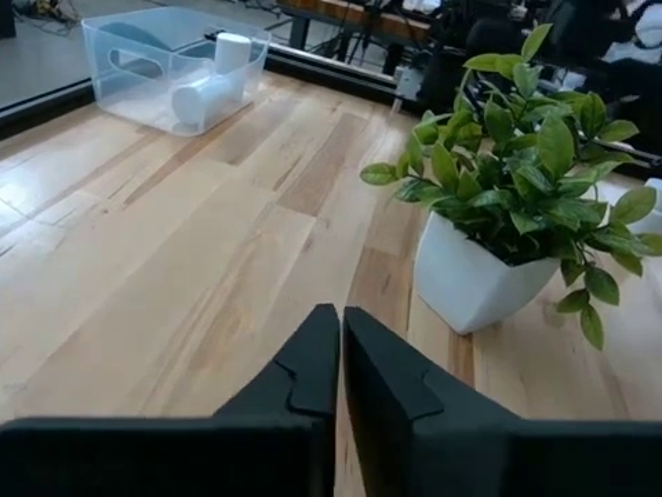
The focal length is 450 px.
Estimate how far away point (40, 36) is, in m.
3.457
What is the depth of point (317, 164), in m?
0.487
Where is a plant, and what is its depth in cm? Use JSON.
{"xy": [522, 180], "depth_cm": 21.9}
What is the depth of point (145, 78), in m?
0.451
